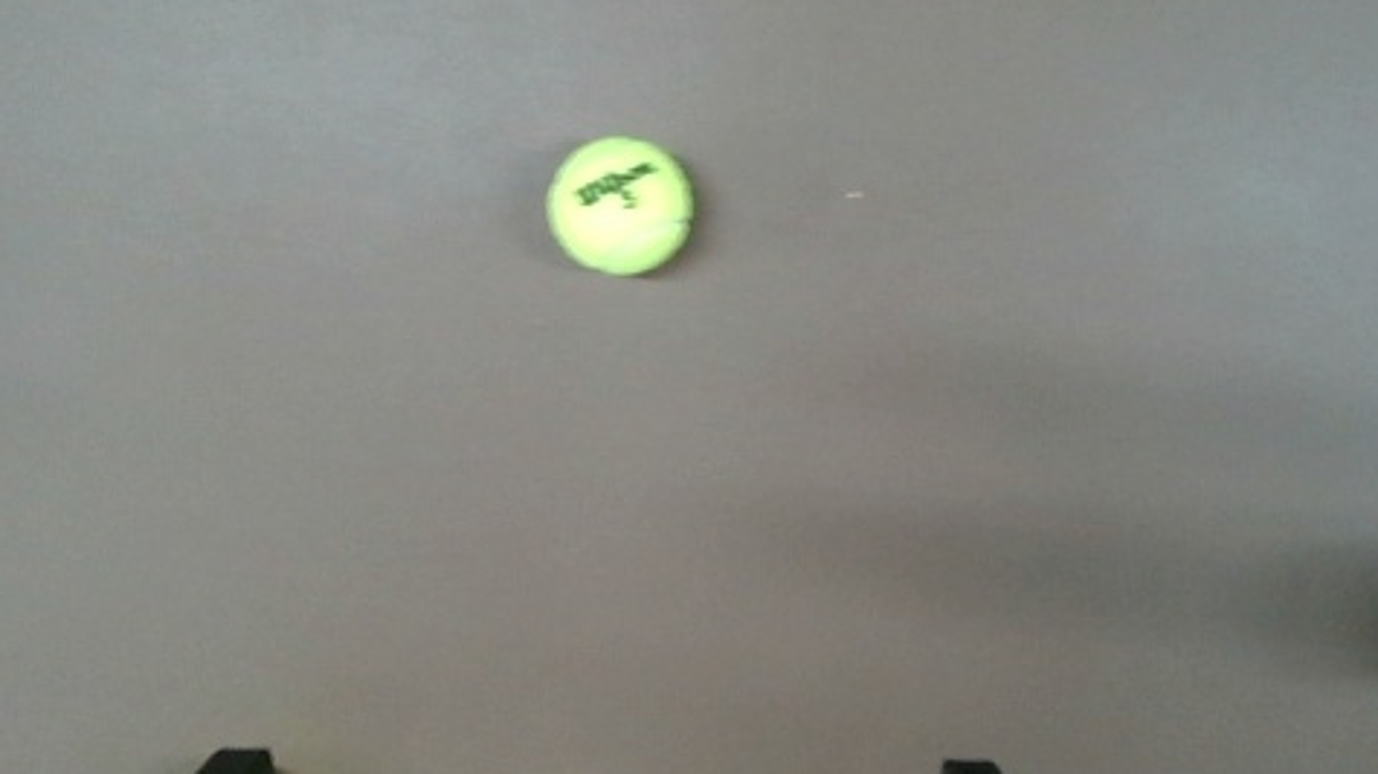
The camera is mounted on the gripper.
> 0.043 m of clearance, enough for the tennis ball seen at (622,198)? Write 1 for yes and 0 for no.
0
> So how far away from us is the tennis ball seen at (622,198) in this picture?
approximately 0.544 m
